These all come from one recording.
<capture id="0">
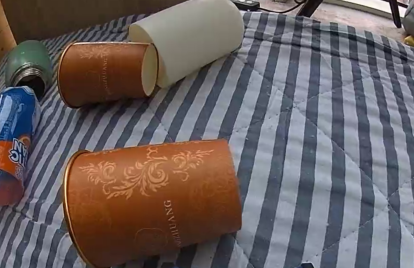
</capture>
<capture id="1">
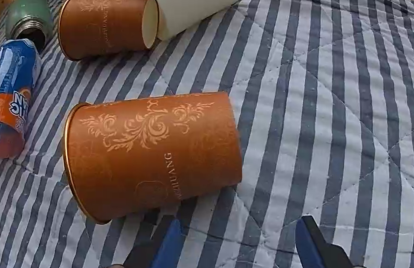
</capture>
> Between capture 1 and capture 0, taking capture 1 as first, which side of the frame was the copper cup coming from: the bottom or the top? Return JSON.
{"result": "the top"}
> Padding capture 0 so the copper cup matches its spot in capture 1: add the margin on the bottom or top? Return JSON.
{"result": "bottom"}
